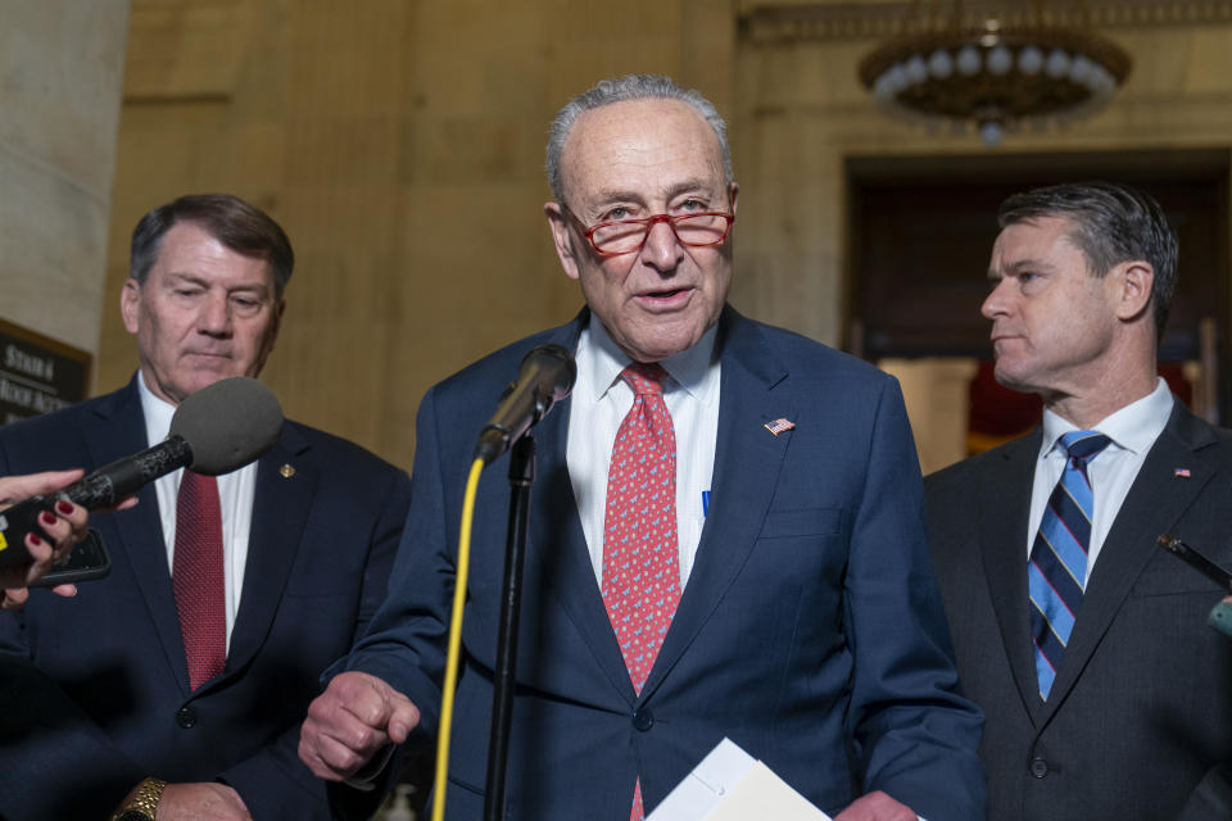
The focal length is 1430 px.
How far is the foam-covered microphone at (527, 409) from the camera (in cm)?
169.4
